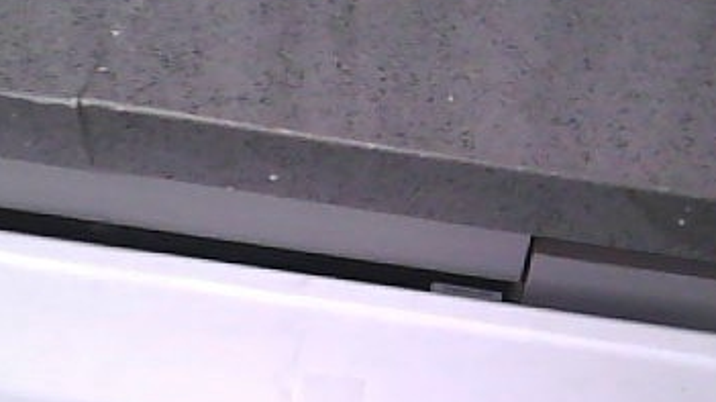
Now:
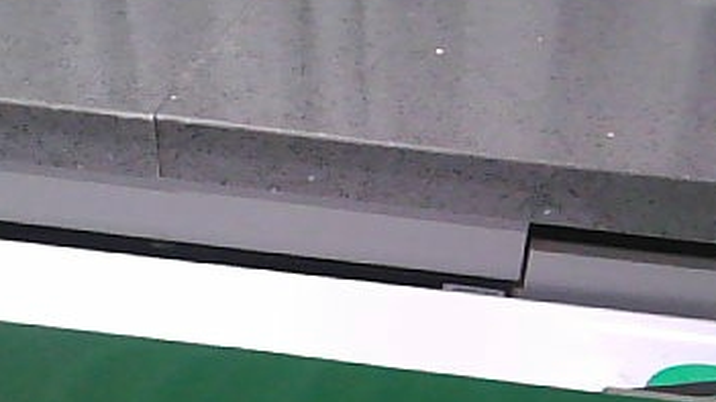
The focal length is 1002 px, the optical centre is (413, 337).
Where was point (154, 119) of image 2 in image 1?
[78, 105]
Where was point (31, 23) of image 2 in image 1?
out of view
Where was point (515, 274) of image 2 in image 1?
[514, 276]
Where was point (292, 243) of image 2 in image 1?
[253, 237]
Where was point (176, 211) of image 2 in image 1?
[113, 198]
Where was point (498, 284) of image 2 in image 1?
[495, 285]
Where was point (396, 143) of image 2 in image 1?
[377, 144]
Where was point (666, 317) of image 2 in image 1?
[684, 332]
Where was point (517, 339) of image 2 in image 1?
[512, 368]
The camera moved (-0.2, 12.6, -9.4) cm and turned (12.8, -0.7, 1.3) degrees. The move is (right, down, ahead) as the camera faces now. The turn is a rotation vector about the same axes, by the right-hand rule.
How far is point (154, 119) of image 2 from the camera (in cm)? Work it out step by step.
In image 1: (78, 105)
Lens distortion: small
Corrected for the turn = (78, 105) rotated by (-12.8, 0.7, -1.3) degrees = (97, 341)
Disparity in y = 341 - 119 = 222 px
Pixels from centre = 341 - 337 = 4 px
Depth = (focal length * move down - pixels from centre * move ahead) / disparity = (1002 * 12.6 - 4 * (-9.4)) / 222 = (12625.2 - (-37.6)) / 222 = 12662.8 / 222 = 57.0 cm
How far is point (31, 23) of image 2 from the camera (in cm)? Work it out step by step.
In image 1: out of view, so can't triangulate
Depth by eye: about 66.6 cm
